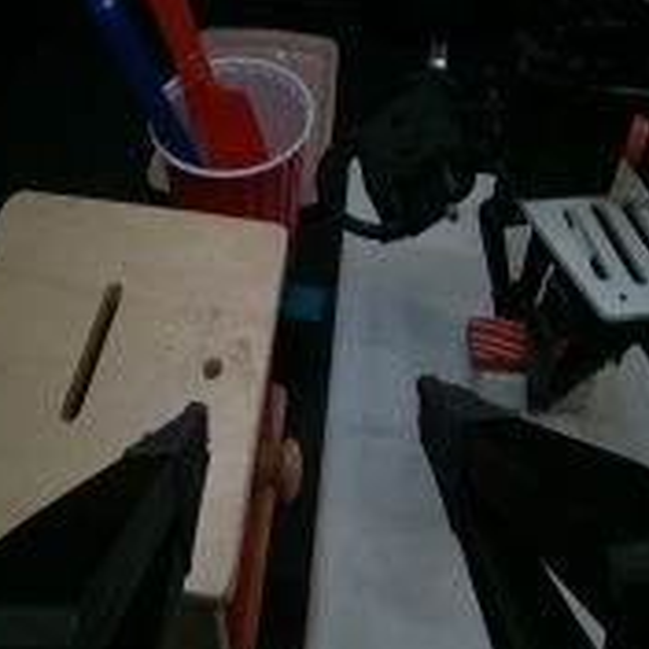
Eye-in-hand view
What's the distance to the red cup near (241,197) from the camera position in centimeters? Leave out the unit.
33.0
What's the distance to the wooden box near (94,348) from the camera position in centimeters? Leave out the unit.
25.2
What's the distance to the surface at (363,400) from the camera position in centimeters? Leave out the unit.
37.0
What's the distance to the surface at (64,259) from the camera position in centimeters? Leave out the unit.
27.5
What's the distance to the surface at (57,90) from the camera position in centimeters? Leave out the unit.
57.3
